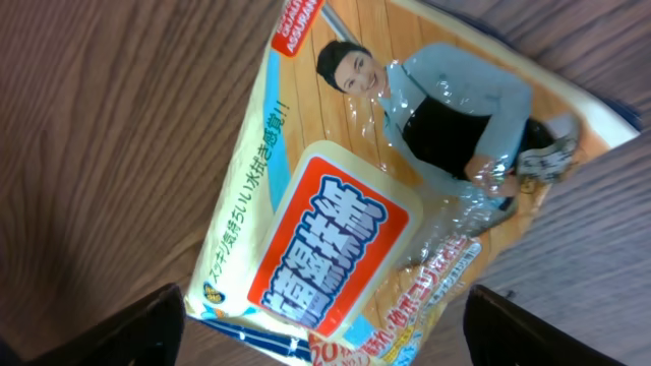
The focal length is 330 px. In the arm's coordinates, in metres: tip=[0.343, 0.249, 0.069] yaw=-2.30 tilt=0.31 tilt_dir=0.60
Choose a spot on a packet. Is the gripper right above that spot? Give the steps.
Packet: at (414, 133)
Going straight down, the gripper lands at: (352, 235)
Error right in the picture ≈ 0.019 m
Error up in the picture ≈ 0.041 m
Picture right, in the arm's axes = (cos(yaw), sin(yaw)) = (cos(-2.30), sin(-2.30)) = (-0.666, -0.746)
Picture up, in the arm's axes = (-sin(yaw), cos(yaw)) = (0.746, -0.666)
Move = error right × picture right + error up × picture up = 0.019 × (-0.666, -0.746) + 0.041 × (0.746, -0.666) = (0.018, -0.041) m
New position = tip + move = (0.343, 0.249) + (0.018, -0.041) = (0.361, 0.208) m
Length of the move = √(0.018² + (-0.041)²) = 0.045 m
Lined up (within 0.02 m)? 0.045 ≥ 0.02, so no
